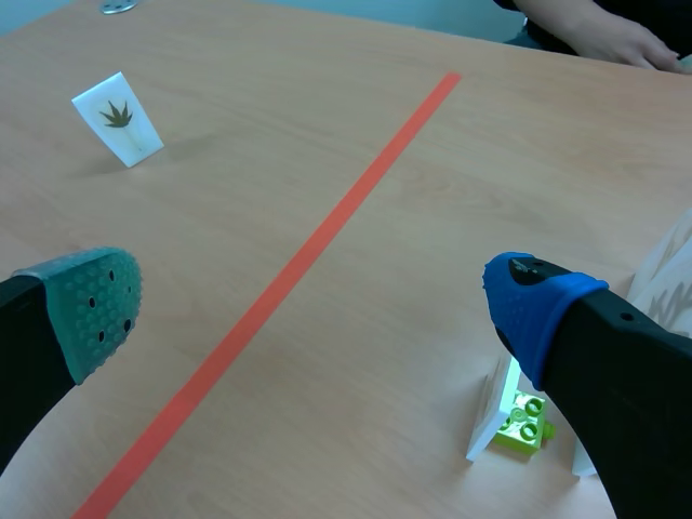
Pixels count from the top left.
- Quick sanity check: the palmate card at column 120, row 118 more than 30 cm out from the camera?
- Yes
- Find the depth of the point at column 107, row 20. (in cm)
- I'd estimate 74.8 cm.
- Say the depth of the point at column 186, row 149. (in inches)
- That's 19.6 in.
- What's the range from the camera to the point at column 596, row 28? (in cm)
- I'd say 60.2 cm.
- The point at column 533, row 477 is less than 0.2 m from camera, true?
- No
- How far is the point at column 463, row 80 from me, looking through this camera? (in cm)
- That's 52.2 cm.
